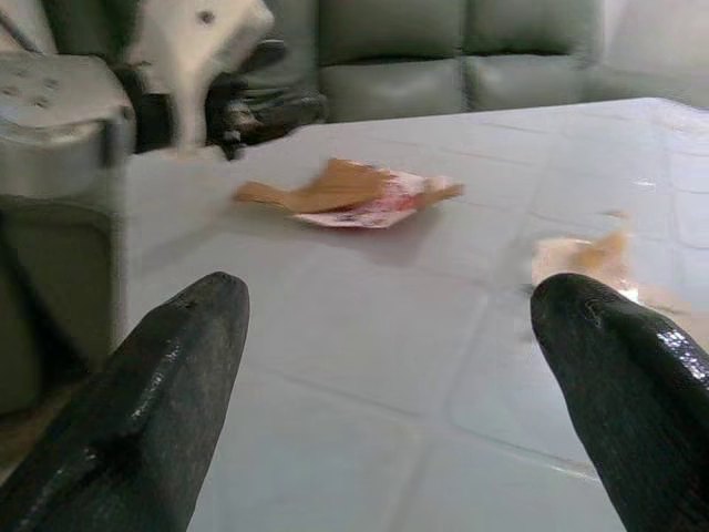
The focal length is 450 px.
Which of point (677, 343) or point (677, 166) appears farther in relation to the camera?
point (677, 166)

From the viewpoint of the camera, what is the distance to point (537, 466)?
0.179m

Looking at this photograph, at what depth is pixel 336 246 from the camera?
0.990ft

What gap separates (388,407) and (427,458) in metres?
0.028

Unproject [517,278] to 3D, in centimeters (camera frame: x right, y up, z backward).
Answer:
(10.4, -1.2, -28.3)

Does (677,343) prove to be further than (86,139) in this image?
No

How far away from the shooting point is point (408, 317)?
0.810 ft

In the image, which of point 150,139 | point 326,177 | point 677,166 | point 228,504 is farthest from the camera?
point 677,166

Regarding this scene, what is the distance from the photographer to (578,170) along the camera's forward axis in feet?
1.477

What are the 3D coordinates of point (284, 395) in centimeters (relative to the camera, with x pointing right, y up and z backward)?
(-3.0, -6.0, -20.0)

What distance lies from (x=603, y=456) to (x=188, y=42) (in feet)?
0.790

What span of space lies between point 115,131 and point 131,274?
0.093 m

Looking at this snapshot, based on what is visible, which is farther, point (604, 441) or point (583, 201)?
point (583, 201)

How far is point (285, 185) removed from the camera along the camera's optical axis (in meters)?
0.371

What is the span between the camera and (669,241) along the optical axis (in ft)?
1.109

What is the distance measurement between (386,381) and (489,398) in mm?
48

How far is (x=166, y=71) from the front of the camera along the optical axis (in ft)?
0.758

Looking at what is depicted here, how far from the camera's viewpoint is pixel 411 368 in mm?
218

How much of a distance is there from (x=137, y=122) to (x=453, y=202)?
0.785 ft

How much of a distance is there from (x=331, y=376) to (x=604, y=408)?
0.487 ft

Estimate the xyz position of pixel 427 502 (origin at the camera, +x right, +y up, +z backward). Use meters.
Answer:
(0.027, -0.089, -0.164)

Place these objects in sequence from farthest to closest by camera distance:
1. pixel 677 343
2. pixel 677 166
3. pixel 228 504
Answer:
1. pixel 677 166
2. pixel 228 504
3. pixel 677 343

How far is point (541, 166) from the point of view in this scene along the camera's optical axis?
1.482 feet
